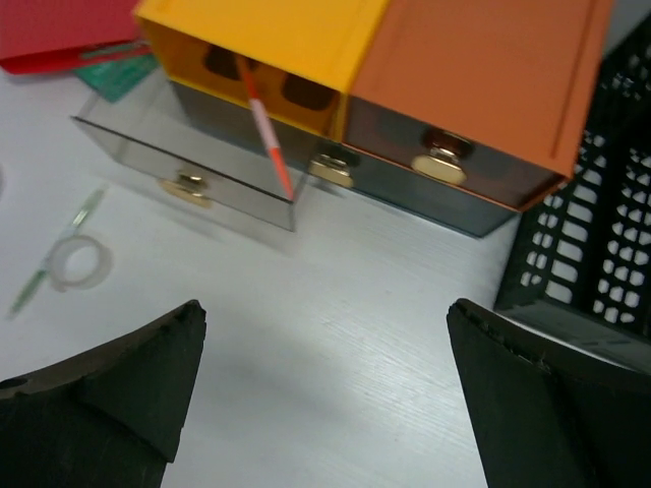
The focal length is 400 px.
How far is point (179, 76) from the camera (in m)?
0.347
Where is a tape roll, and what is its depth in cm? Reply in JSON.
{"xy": [64, 277], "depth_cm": 38.1}
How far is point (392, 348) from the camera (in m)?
0.379
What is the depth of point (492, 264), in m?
0.405
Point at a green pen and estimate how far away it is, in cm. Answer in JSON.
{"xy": [31, 289], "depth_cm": 37.6}
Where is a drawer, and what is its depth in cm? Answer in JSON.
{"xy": [482, 80], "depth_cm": 27.9}
